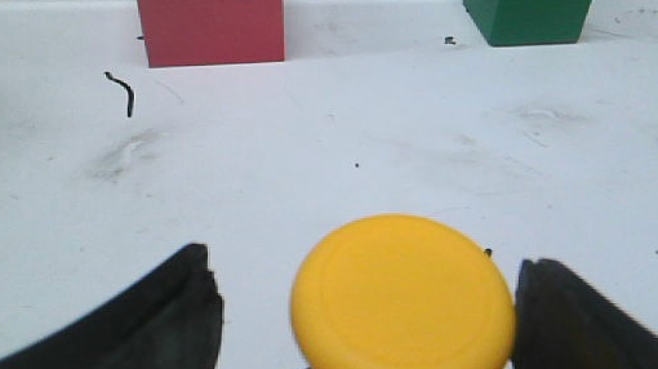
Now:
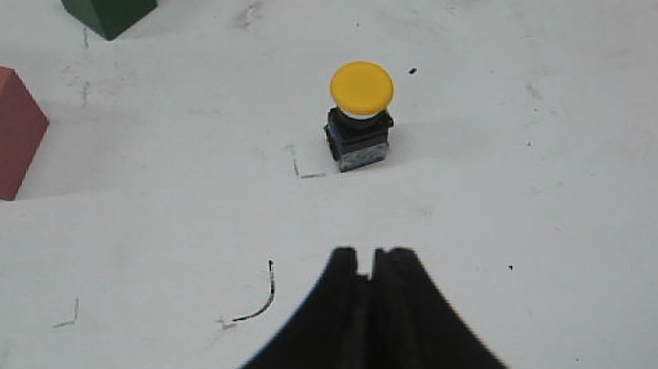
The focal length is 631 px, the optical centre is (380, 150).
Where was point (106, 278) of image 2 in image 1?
out of view
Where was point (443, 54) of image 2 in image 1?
[542, 218]
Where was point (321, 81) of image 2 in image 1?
[278, 288]
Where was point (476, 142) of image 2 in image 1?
out of view
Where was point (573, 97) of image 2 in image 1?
out of view
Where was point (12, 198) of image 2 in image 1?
out of view
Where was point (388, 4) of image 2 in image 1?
[414, 129]
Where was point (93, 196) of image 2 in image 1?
out of view
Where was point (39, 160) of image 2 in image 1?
out of view
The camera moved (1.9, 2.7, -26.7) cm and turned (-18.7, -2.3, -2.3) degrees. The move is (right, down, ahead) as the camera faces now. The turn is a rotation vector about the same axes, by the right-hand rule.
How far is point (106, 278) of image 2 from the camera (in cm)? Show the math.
In image 1: out of view, so can't triangulate
Estimated depth: about 37.8 cm
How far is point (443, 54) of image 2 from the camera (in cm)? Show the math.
In image 1: (542, 218)
Lens distortion: small
With the camera's turn undone = (542, 218) rotated by (18.7, 2.3, 2.3) degrees = (574, 16)
Parallax in x = 574 - 443 = 131 px
Pixels from centre = 574 - 380 = 194 px
Depth = (focal length * move right - pixels from centre * move ahead) / parallax = (631 * 1.9 - 194 * (-26.7)) / 131 = (1198.9 - (-5179.8)) / 131 = 6378.7 / 131 = 48.7 cm
